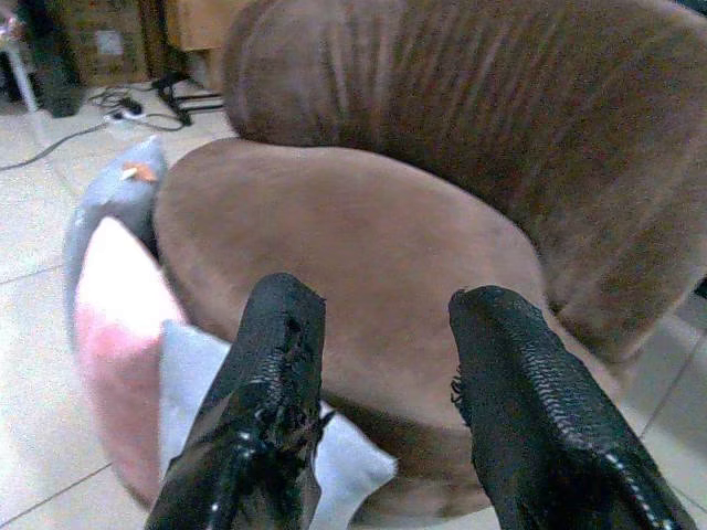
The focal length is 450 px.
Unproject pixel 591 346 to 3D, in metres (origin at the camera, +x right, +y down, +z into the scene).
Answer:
(0.283, 0.102, 0.528)

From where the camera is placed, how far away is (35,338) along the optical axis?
2.936 ft

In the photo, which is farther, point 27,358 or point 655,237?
point 27,358

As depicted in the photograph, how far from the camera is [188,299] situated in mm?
544

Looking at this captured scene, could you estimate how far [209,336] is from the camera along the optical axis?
1.546ft

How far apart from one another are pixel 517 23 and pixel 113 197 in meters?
0.69

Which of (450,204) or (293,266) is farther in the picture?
(450,204)

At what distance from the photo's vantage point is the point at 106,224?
630mm

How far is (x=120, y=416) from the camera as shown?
1.669ft

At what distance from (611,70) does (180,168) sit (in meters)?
0.67

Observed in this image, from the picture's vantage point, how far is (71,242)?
704mm

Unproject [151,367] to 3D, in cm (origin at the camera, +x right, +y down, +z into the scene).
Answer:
(-20.9, 11.1, 46.4)

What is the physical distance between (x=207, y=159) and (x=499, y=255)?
1.645ft

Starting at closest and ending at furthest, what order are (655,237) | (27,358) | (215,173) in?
(655,237)
(215,173)
(27,358)

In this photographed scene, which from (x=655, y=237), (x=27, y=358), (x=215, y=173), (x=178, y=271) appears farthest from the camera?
(x=27, y=358)

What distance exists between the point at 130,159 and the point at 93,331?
36.1cm

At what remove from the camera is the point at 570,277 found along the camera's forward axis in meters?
0.56

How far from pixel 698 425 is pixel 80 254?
1.21 metres

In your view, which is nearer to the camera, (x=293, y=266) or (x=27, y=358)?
(x=293, y=266)

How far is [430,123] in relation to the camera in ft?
2.70

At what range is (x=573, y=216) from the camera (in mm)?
591

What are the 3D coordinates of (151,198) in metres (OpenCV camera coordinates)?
(-0.319, -0.098, 0.711)

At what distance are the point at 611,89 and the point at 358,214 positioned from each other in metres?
0.39
